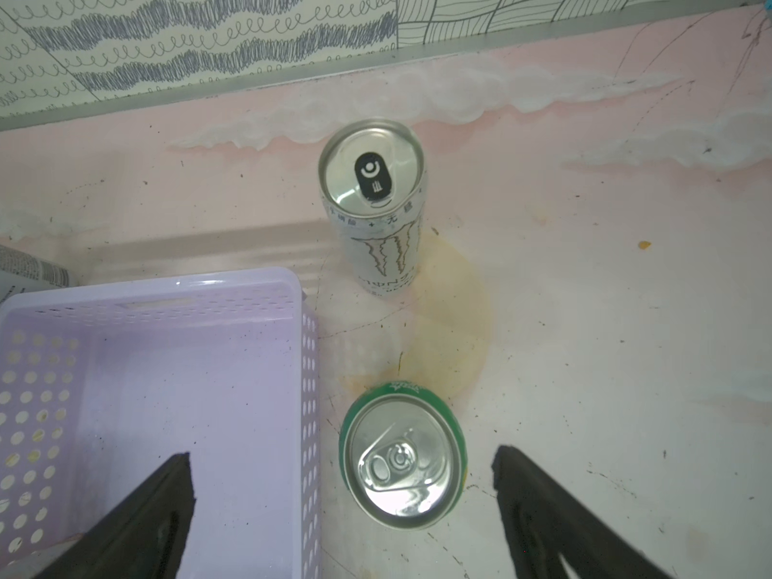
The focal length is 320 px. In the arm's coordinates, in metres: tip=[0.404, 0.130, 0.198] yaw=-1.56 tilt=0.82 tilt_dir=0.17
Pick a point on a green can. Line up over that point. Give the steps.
Green can: pixel (404, 455)
Spot straight below the gripper: (365, 444)
Offset right in the picture: about 0.019 m
Offset up in the picture: about -0.004 m
Picture right, in the arm's axes = (cos(yaw), sin(yaw)) = (cos(-1.56), sin(-1.56)) = (0.011, -1.000)
Picture up, in the arm's axes = (-sin(yaw), cos(yaw)) = (1.000, 0.011)
Move = offset right * picture right + offset up * picture up = 0.019 * (0.011, -1.000) + (-0.004) * (1.000, 0.011) = (-0.004, -0.019) m
Goal = tip + move = (0.404, 0.130) + (-0.004, -0.019) = (0.400, 0.111) m
Distance to move = sqrt((-0.004)^2 + (-0.019)^2) = 0.019 m
Lined up already (within 0.02 m)? 0.019 < 0.02, so yes
